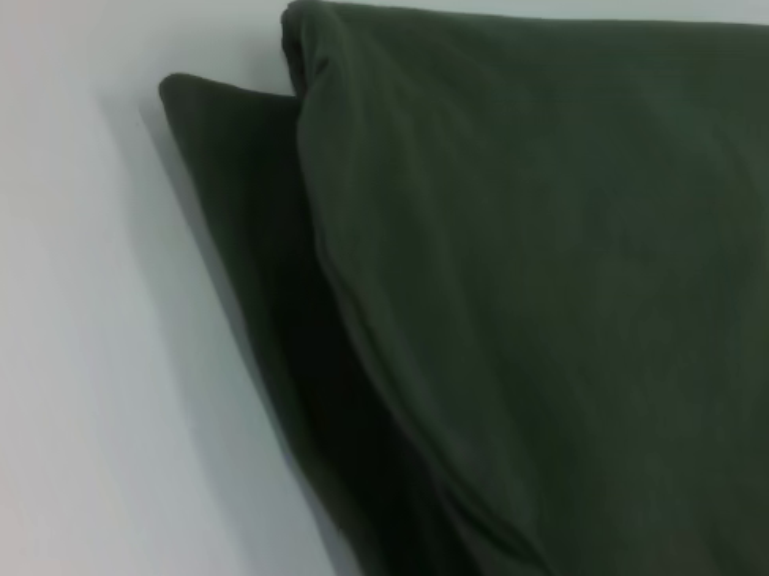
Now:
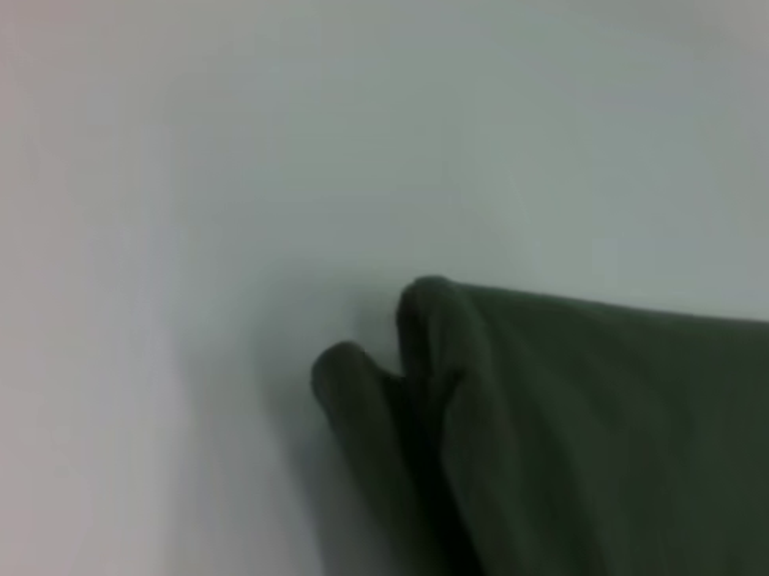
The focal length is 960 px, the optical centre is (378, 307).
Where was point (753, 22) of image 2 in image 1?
out of view
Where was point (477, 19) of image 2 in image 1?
out of view
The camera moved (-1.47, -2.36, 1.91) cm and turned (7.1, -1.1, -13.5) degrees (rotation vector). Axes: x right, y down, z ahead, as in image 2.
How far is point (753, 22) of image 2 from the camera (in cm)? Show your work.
In image 1: out of view, so can't triangulate
Depth by eye: about 48.3 cm
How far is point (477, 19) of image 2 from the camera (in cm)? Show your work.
In image 1: out of view, so can't triangulate
Depth by eye: about 35.9 cm
